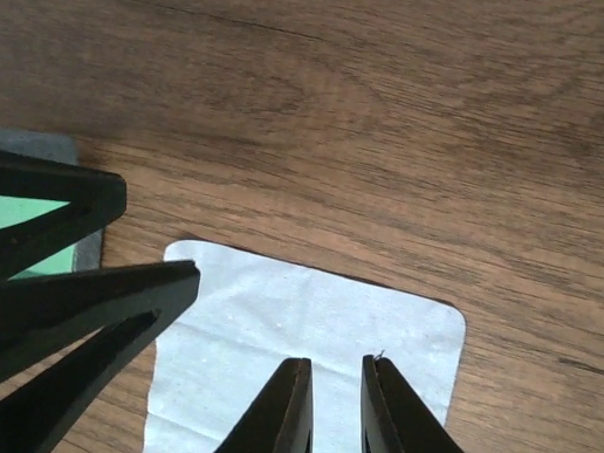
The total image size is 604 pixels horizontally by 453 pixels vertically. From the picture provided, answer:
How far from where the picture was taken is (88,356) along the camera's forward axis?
0.410 ft

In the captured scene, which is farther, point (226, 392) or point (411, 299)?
point (226, 392)

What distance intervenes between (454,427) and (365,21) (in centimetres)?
16.3

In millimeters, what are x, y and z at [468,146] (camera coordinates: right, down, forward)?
(62, -30, 166)

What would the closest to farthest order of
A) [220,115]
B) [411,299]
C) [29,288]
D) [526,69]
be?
1. [29,288]
2. [526,69]
3. [411,299]
4. [220,115]

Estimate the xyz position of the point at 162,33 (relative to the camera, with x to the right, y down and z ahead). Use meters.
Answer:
(-0.063, -0.088, 0.208)

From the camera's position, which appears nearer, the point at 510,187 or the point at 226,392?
the point at 510,187

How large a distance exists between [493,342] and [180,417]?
0.486 feet

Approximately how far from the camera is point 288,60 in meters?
0.188

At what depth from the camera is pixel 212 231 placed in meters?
0.208

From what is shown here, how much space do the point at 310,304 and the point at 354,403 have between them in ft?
0.147

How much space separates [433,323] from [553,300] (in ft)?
0.144

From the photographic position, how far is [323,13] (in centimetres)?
18.1

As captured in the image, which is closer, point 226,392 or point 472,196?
point 472,196

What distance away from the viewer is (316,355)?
0.195 m

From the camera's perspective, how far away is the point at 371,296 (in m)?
0.184

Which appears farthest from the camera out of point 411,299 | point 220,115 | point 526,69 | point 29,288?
point 220,115

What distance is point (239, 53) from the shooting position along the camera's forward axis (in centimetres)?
19.6

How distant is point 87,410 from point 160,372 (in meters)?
0.053

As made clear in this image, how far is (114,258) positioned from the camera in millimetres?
229

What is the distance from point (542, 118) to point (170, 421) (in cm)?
21.1

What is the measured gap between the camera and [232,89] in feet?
0.651

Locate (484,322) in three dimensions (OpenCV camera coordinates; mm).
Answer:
(69, 36, 169)
